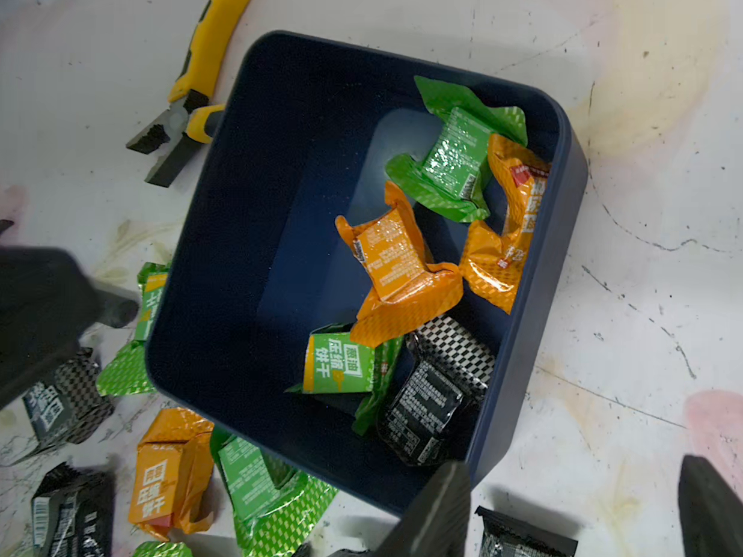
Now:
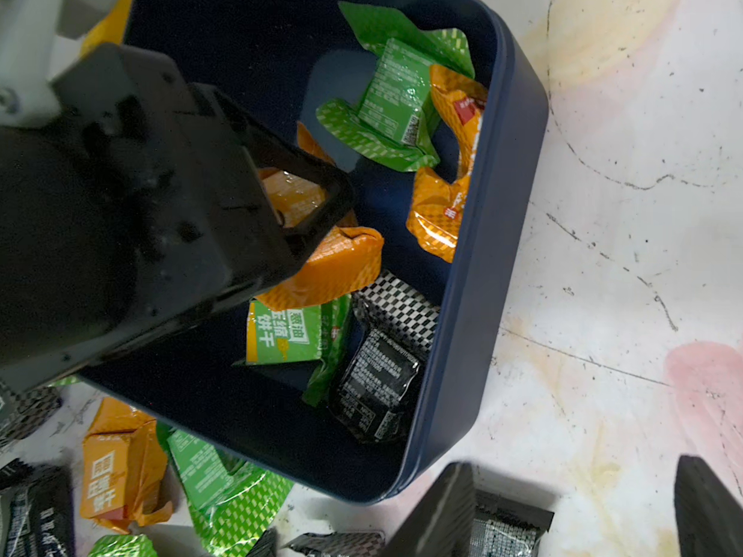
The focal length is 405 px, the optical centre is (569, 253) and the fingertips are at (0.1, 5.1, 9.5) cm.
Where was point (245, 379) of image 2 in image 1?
[297, 401]
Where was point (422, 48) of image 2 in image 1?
[482, 117]
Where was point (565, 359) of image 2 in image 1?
[593, 398]
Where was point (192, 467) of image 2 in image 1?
[240, 480]
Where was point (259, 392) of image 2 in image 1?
[311, 414]
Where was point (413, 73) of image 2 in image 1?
[474, 138]
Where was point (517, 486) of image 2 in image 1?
[544, 514]
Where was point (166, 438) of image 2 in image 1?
[217, 450]
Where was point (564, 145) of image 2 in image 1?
[600, 206]
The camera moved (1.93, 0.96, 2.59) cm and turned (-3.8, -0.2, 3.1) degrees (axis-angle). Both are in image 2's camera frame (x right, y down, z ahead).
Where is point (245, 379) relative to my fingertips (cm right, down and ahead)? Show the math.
Match in image 1: (297, 401)
Lens distortion: small
Corrected for the turn = (297, 401) rotated by (3.8, 0.2, -3.1) degrees = (313, 385)
Parallax in x = 313 - 245 = 68 px
Pixels from centre = 313 - 569 = -256 px
Depth = (focal length * move right - pixels from centre * move ahead) / parallax = (405 * 1.93 - (-256) * 2.59) / 68 = (781.65 - (-663.04)) / 68 = 1444.69 / 68 = 21.2 cm
Right of the camera ≈ -17.0 cm
Down from the camera ≈ 6.2 cm
From the fingertips = (right, down, depth) - fingertips = (-17.0, 6.2, 21.2) - (0.1, 5.1, 9.5) = (-17.1, 1.1, 11.7) cm
Is that point where the fingertips would close? no
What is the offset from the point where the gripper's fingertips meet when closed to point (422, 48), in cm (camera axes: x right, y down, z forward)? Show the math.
Match in image 1: (482, 117)
Lens distortion: small
Corrected for the turn = (482, 117) rotated by (3.8, 0.2, -3.1) degrees = (473, 92)
Parallax in x = 473 - 422 = 51 px
Pixels from centre = 473 - 569 = -96 px
Depth = (focal length * move right - pixels from centre * move ahead) / parallax = (405 * 1.93 - (-96) * 2.59) / 51 = (781.65 - (-248.64)) / 51 = 1030.29 / 51 = 20.2 cm
Right of the camera ≈ -7.3 cm
Down from the camera ≈ -9.5 cm
From the fingertips = (right, down, depth) - fingertips = (-7.3, -9.5, 20.2) - (0.1, 5.1, 9.5) = (-7.4, -14.6, 10.7) cm
Is that point where the fingertips would close? no
